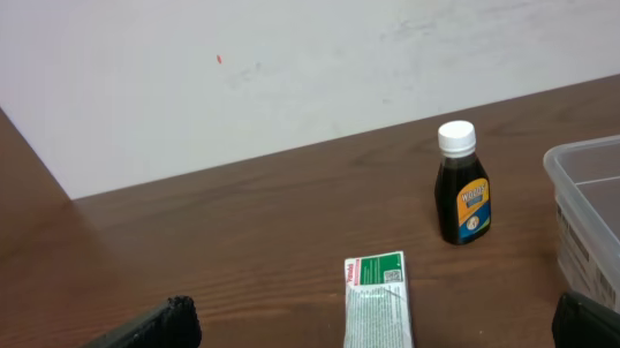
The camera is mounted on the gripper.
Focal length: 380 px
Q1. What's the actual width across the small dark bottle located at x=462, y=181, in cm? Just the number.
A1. 4.6

